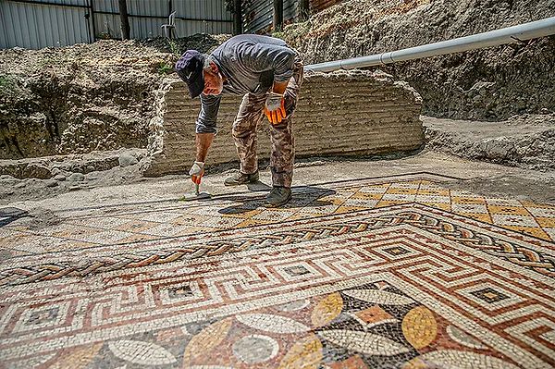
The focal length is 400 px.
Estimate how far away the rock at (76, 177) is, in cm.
376.0
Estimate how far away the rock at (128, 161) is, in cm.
406.6
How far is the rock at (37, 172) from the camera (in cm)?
397.1
